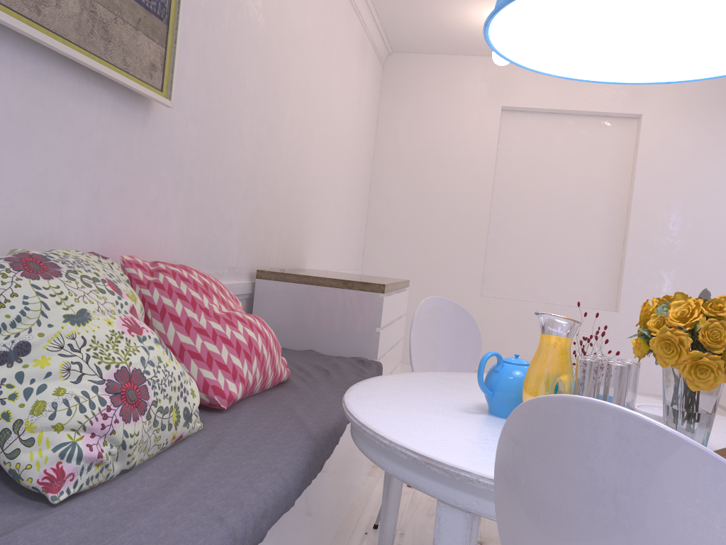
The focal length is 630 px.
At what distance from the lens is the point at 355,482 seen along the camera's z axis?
2.49m

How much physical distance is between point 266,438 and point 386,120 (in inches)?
190

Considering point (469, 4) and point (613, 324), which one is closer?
point (469, 4)

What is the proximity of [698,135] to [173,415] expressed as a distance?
554 centimetres

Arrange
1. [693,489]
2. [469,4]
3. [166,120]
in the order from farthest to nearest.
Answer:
[469,4] → [166,120] → [693,489]

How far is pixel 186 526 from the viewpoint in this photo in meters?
1.08

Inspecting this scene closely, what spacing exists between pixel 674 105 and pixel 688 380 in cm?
518

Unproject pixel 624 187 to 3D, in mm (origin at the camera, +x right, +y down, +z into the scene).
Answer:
(2399, -778, 5774)

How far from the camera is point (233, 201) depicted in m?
2.87

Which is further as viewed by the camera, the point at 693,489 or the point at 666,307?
the point at 666,307

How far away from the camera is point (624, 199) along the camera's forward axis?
227 inches

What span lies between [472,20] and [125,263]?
4.07m

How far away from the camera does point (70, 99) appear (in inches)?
67.3

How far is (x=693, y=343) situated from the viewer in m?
1.22

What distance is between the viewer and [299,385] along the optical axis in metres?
2.22

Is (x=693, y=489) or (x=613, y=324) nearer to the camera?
(x=693, y=489)

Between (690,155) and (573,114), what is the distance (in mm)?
1070

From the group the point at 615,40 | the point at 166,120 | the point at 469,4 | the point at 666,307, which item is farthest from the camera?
the point at 469,4

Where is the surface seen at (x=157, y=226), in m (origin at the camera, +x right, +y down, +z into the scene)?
(-0.73, -0.16, 2.23)

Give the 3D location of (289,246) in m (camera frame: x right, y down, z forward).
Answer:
(-0.44, -0.16, 3.77)

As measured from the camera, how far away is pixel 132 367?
1299 millimetres

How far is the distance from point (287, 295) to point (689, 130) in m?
4.28

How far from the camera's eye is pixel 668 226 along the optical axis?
5579 mm
